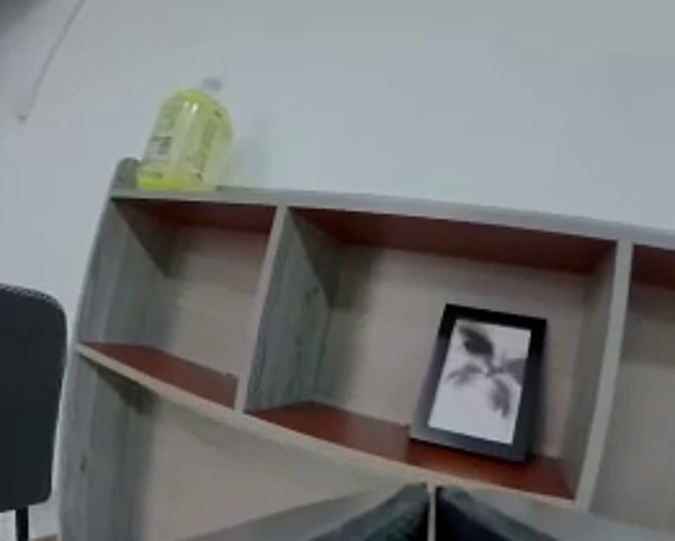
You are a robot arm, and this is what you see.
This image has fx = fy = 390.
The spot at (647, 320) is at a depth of 32.1cm.
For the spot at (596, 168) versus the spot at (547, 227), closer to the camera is the spot at (547, 227).
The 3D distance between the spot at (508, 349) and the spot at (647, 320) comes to 15.7cm.
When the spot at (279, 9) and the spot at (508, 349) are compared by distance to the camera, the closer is the spot at (508, 349).
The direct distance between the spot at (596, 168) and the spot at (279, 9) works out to 63.1cm.
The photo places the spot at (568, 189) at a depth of 38.7cm.
